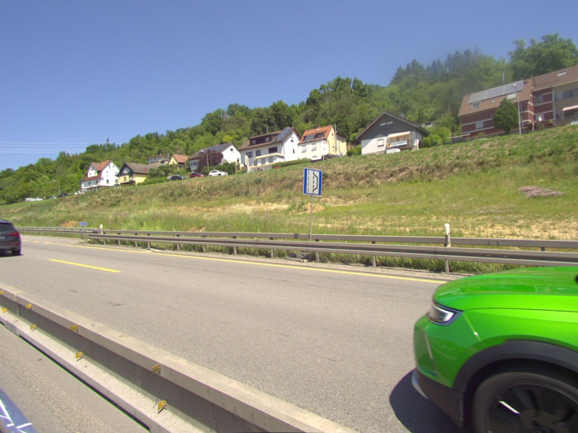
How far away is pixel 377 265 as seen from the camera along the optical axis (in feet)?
34.3

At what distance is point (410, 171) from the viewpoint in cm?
4219

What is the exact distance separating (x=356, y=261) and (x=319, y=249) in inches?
45.4

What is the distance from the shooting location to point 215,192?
59.6 meters

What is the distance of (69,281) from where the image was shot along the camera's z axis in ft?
29.6

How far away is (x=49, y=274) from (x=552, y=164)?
34.3m

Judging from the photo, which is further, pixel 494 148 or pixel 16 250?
pixel 494 148

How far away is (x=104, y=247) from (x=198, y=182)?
151ft

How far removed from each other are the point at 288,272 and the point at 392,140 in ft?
200

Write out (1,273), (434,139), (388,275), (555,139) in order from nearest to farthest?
(388,275) → (1,273) → (555,139) → (434,139)

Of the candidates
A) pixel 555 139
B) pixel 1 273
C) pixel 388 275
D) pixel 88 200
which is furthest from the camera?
pixel 88 200

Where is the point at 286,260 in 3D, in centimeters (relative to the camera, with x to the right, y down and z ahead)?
(-8, 143, 1206)

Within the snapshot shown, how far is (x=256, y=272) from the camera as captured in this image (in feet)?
33.5

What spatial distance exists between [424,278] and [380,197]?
25981 mm

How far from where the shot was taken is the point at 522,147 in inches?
1408

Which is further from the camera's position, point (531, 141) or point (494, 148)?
point (494, 148)

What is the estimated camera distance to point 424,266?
31.8 feet

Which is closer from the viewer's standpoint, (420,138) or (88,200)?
(420,138)

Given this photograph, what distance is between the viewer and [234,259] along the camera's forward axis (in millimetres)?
12814

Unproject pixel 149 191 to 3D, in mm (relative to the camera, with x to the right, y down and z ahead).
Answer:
(-28230, -4940, 72235)

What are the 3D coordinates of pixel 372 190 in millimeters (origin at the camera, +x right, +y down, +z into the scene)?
(9871, -3025, 42939)

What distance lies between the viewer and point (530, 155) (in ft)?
106

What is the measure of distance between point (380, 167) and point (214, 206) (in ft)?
78.1
